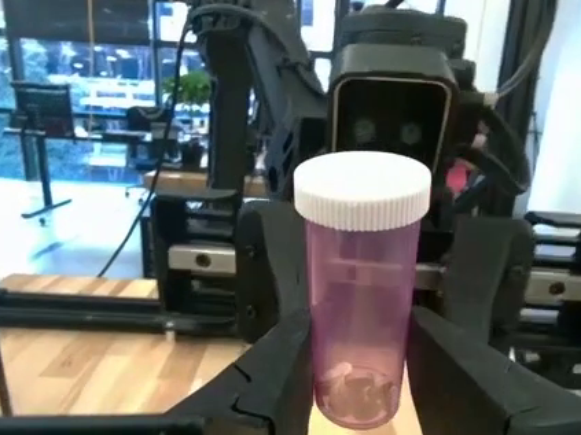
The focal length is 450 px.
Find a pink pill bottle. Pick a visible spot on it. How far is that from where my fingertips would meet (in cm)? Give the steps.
Where the fingertips would meet: pixel (357, 329), depth: about 11.0 cm
Pink pill bottle: pixel (356, 286), depth: about 8.9 cm
Forward = object depth - fingertip depth = 8.9 - 11.0 = -2.1 cm
Right of the fingertips: about -0.2 cm
Down from the fingertips: about -1.2 cm
Distance = sqrt(forward^2 + right^2 + down^2) = sqrt((-2.1)^2 + (-0.2)^2 + (-1.2)^2) = 2.4 cm
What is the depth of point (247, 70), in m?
0.467
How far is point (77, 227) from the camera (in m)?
3.541
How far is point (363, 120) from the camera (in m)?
0.172
